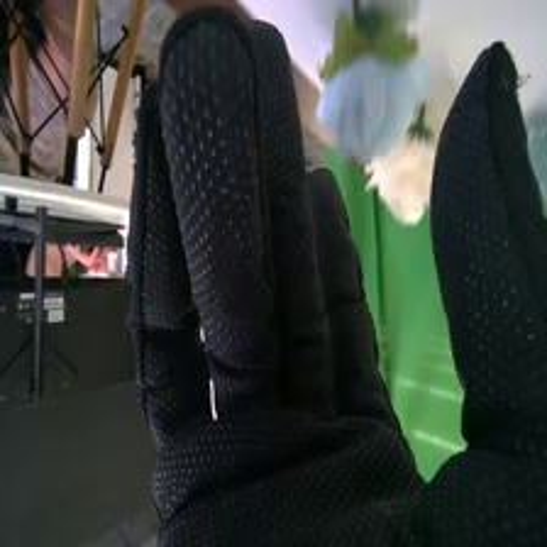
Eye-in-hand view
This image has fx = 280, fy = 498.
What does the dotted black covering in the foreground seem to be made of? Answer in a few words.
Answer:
Fabric with small grip dots
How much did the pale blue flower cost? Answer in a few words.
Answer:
Can't tell from the photo
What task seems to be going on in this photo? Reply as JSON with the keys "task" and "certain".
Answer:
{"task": "a gloved hand is held open near some flowers, perhaps to reach for or handle them", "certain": false}
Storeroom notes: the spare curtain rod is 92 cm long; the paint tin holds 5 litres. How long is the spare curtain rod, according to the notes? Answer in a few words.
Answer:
92 cm
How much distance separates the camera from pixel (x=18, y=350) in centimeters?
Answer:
57
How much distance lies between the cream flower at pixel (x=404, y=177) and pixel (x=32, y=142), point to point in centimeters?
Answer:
97
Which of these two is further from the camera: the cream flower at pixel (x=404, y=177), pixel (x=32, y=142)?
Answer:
pixel (x=32, y=142)
